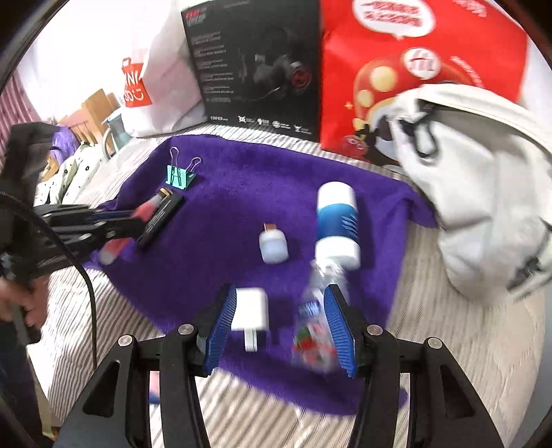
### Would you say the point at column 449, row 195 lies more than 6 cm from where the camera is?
yep

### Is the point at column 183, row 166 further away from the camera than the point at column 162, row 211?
yep

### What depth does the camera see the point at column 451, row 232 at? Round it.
approximately 15 cm

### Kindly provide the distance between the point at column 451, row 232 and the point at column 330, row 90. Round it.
approximately 20 cm

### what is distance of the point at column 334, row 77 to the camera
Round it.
approximately 18 cm

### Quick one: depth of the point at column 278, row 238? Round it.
approximately 18 cm

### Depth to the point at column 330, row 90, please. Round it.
approximately 20 cm

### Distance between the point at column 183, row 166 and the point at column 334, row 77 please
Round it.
approximately 23 cm

